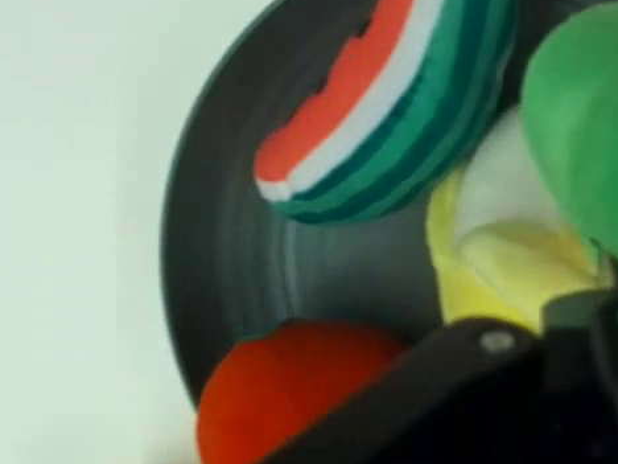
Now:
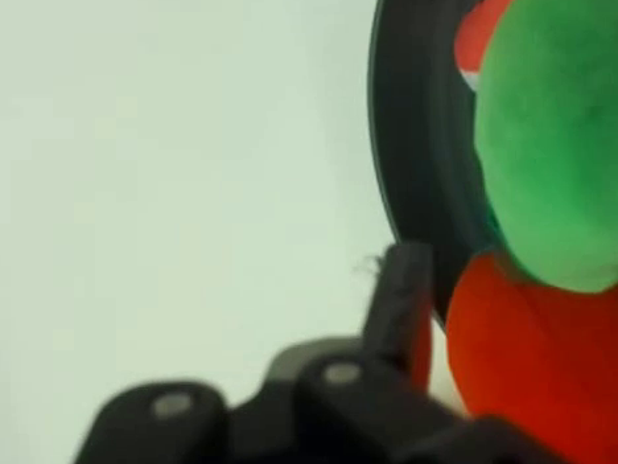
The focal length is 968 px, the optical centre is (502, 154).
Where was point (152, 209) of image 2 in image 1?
out of view
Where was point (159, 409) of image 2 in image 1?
on the gripper
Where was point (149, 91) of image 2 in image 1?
out of view
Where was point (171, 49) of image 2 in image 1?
out of view
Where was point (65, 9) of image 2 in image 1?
out of view
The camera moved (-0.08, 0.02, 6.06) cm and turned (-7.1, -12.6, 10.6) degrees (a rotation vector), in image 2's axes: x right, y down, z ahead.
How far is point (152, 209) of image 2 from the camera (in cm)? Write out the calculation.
Same point in image 1: out of view, so can't triangulate
Estimated depth ~ 41.7 cm
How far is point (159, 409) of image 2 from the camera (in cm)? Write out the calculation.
Same point in image 1: it moves with the camera, so can't triangulate
Estimated depth ~ 10.6 cm
